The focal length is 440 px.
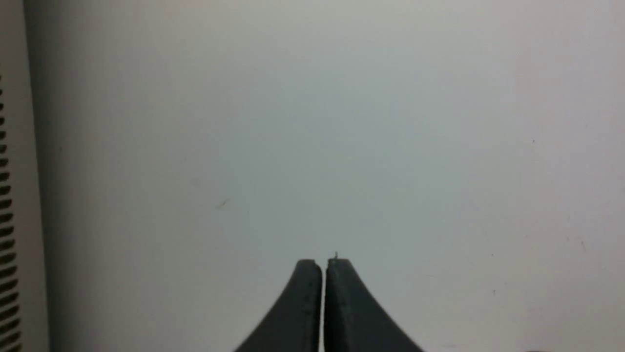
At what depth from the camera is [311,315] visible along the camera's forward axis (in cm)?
8.7

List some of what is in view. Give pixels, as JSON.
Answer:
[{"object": "vented panel", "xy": [7, 220]}]

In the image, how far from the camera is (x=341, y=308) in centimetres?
8.9

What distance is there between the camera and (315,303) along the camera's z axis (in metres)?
0.093

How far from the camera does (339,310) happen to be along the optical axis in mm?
89

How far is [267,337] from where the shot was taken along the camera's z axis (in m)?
0.077

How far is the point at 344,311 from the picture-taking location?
8.7cm
